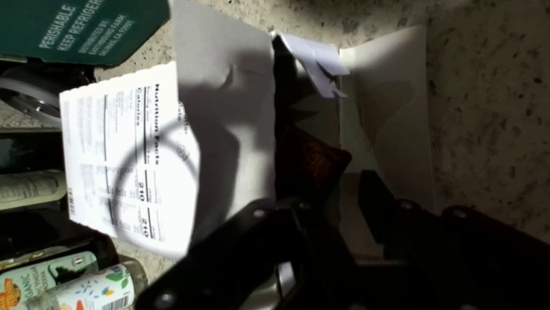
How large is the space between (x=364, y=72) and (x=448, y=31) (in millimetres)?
44

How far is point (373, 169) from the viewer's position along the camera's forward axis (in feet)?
0.578

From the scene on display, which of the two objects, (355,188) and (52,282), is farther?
(52,282)

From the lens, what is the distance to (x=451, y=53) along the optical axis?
0.150m

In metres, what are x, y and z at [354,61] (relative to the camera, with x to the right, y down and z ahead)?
(0.044, -0.054, 0.180)

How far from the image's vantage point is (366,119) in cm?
17.8

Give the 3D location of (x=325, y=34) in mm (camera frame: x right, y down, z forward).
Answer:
(29, -72, 189)

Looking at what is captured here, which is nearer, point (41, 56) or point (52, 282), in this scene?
point (41, 56)

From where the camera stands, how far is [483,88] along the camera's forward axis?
14.3cm

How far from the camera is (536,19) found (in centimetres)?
13.0

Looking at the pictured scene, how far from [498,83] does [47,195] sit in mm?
371

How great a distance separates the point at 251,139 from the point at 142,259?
27.0 centimetres

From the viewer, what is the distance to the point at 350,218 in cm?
18.2

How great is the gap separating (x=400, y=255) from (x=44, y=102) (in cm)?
37.0

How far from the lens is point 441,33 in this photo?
0.498ft

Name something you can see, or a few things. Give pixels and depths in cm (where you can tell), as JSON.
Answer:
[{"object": "dark brown-red packet", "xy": [315, 157], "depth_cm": 16.7}, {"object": "white box", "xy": [142, 172]}]

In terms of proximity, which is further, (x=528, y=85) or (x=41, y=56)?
(x=41, y=56)

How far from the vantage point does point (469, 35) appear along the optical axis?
0.145m
